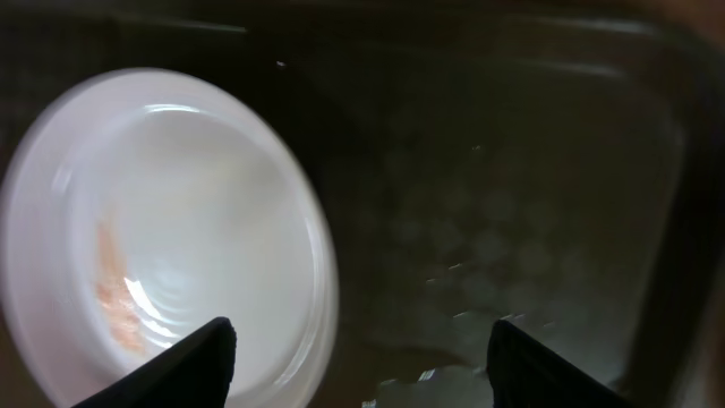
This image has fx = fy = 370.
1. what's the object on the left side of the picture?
it's a white bowl or deep dish.
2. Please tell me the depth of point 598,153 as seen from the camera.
14.2 centimeters
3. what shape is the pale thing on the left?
round
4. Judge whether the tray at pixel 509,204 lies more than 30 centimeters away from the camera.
No
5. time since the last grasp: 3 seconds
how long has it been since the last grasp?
3 seconds
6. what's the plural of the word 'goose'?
geese
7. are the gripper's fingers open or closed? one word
open
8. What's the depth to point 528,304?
15.2 centimeters
